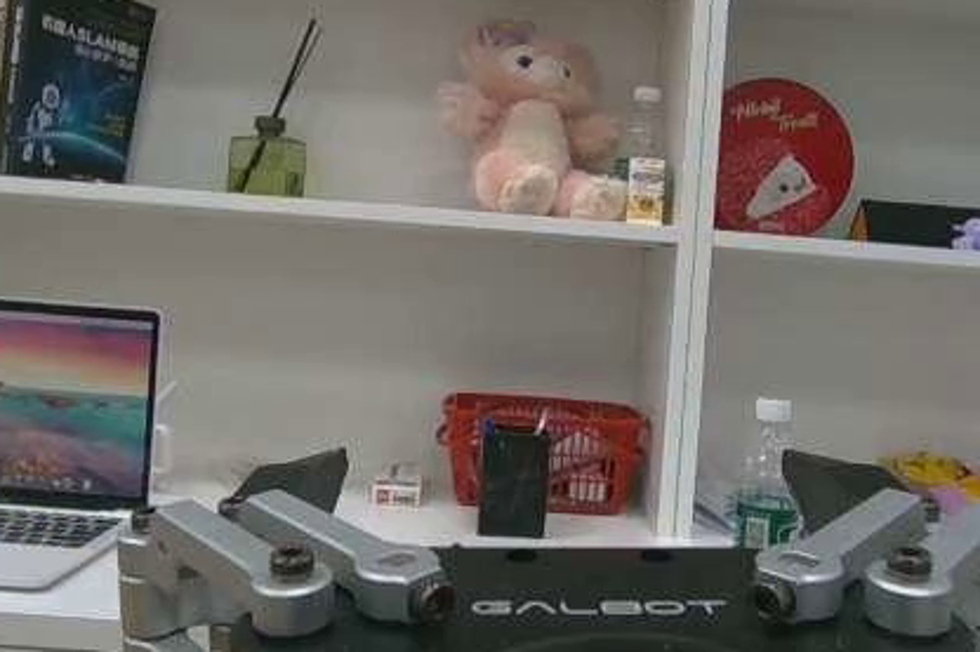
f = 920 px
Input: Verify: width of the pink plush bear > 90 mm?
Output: yes
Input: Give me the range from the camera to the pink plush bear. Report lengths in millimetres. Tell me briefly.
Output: It's about 1114 mm away.
